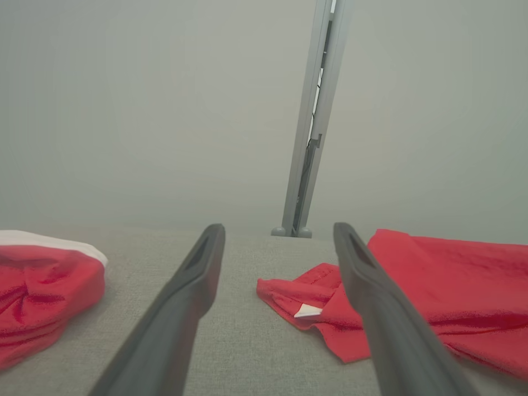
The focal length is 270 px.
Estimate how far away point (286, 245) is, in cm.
42.4
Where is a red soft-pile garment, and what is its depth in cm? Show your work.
Position in the image: (15, 279)
Opposite edges: (17, 231), (17, 362)
Size in the image = 362 - 231 = 131 px
Real size: about 10.3 cm
Distance = focal length * real size / size in the image = 270 * 10.3 / 131 = 21.2 cm
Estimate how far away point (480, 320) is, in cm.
25.5
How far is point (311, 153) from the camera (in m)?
0.656
